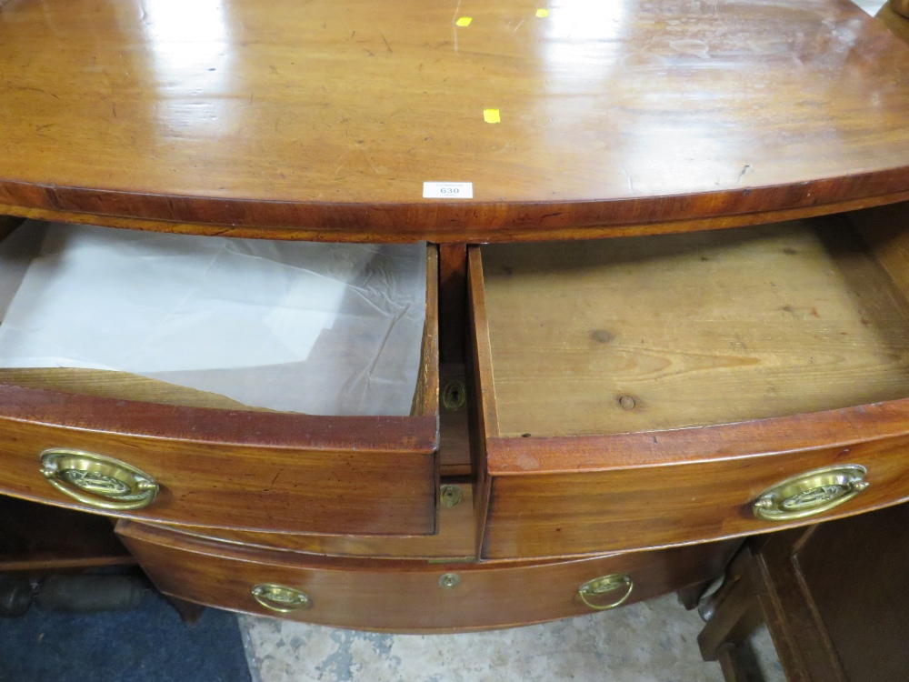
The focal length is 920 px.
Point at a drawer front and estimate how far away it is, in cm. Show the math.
Pixel: (414, 582)
Edges: (145, 568), (718, 573)
Apparent size = sqrt((718 - 145)^2 + (573 - 568)^2) = 573 px
Physical size: about 87.0 cm
Distance from the camera = focal length * physical size / apparent size = 920 * 87.0 / 573 = 139.7 cm
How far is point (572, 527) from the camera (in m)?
1.017
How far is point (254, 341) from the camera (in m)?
1.228
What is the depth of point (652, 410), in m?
1.152
